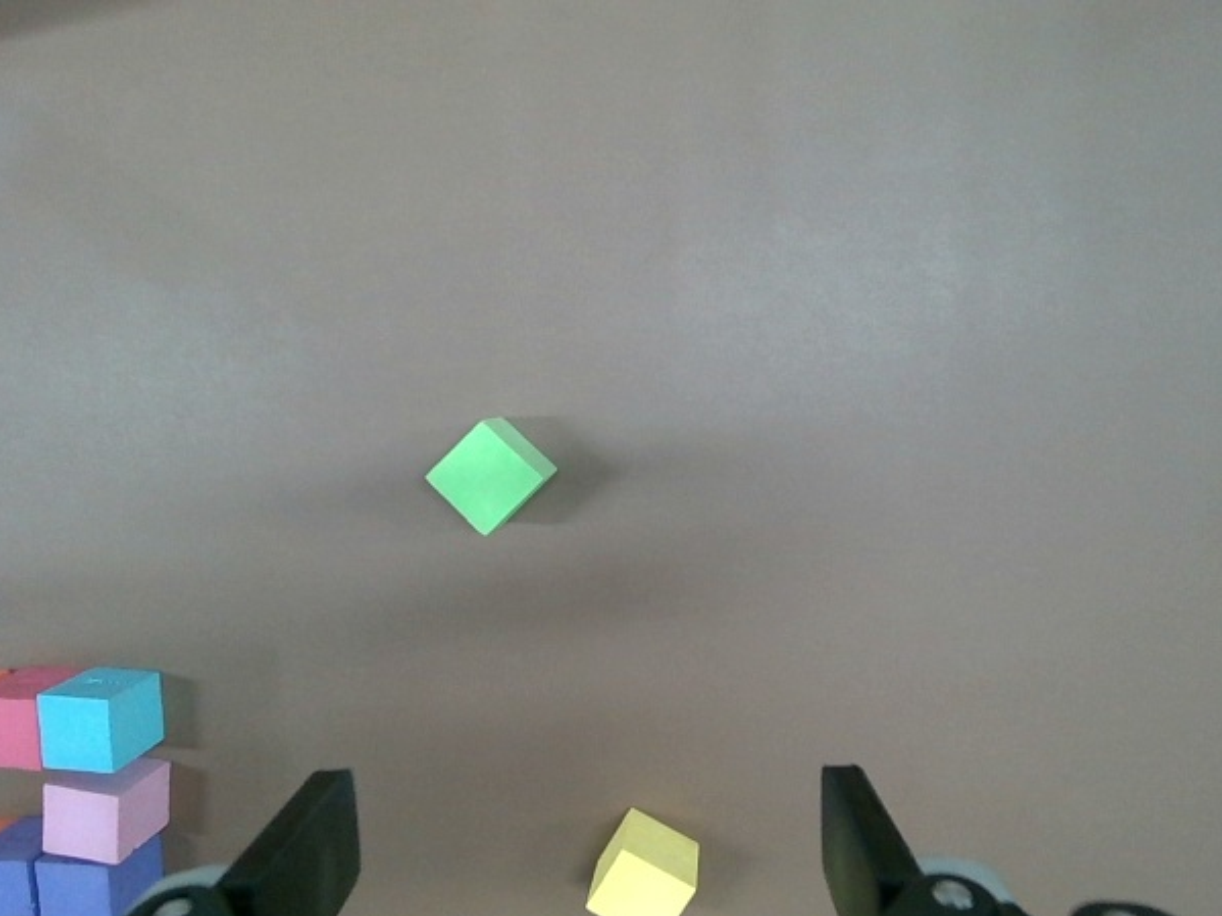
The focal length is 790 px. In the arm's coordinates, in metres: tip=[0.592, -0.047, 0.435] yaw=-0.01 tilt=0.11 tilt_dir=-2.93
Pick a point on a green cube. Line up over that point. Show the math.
Green cube: at (492, 476)
Going straight down, the gripper lands at: (688, 490)
Offset right in the picture ≈ -0.131 m
Offset up in the picture ≈ 0.019 m
Picture right, in the arm's axes = (cos(yaw), sin(yaw)) = (cos(-0.01), sin(-0.01)) = (1.000, -0.010)
Picture up, in the arm's axes = (-sin(yaw), cos(yaw)) = (0.010, 1.000)
Move = offset right × picture right + offset up × picture up = -0.131 × (1.000, -0.010) + 0.019 × (0.010, 1.000) = (-0.131, 0.020) m
New position = tip + move = (0.592, -0.047) + (-0.131, 0.020) = (0.461, -0.027) m
Distance to move = √((-0.131)² + 0.020²) = 0.133 m
Lined up before the move (within 0.02 m)? 0.133 ≥ 0.02, so no
